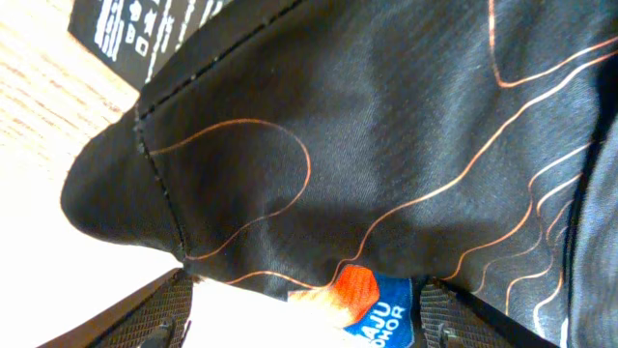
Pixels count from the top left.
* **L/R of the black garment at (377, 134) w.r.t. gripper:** Right.
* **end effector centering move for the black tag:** Left 3.8 centimeters, up 7.0 centimeters.
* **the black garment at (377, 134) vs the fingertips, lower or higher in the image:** Higher.
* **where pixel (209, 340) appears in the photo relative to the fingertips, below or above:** Below.
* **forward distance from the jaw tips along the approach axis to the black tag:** 0.5 centimeters.
